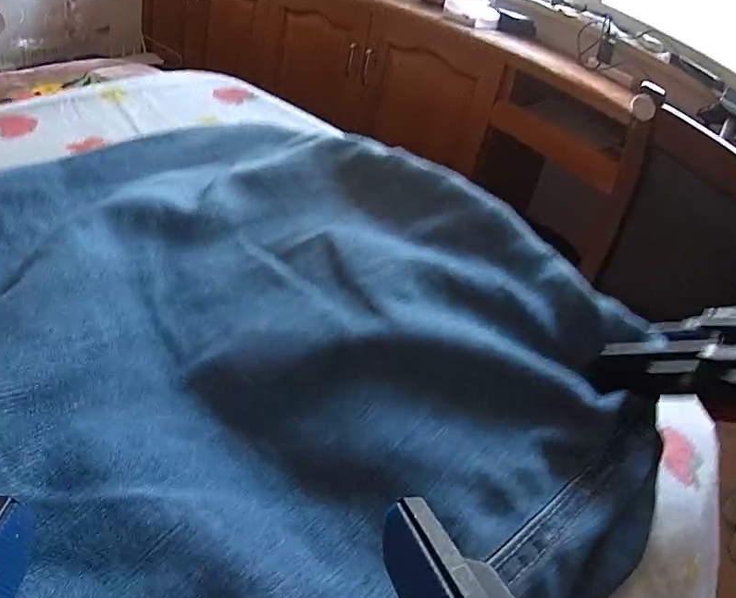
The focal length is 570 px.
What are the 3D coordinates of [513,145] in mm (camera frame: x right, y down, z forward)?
(345, -347, 1260)

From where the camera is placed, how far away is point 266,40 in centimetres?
148.8

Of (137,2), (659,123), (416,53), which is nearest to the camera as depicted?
(659,123)

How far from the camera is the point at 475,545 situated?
135 millimetres

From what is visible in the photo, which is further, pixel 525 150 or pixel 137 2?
pixel 137 2

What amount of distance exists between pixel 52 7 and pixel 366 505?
1.967 m

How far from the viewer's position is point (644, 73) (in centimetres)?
122.0

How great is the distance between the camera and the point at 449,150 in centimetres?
126.8

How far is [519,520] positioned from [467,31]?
119.3cm

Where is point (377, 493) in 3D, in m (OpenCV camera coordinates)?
(0.004, 0.049, 0.140)

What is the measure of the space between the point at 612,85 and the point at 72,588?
53.16 inches

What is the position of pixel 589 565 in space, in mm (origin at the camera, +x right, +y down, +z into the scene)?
(72, 75, 152)

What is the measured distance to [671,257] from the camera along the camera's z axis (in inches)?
26.22

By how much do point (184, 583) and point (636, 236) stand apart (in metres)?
0.736

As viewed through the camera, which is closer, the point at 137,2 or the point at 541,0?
the point at 541,0

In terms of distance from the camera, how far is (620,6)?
4.258 ft

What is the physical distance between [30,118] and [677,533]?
1.341 feet

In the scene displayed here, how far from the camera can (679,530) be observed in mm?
194

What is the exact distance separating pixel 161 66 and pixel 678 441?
1945mm

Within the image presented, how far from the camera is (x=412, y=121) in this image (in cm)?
130.4

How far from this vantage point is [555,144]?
43.45 inches

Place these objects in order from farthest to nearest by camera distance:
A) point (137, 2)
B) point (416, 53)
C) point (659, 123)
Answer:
1. point (137, 2)
2. point (416, 53)
3. point (659, 123)

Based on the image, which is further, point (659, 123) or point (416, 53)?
point (416, 53)
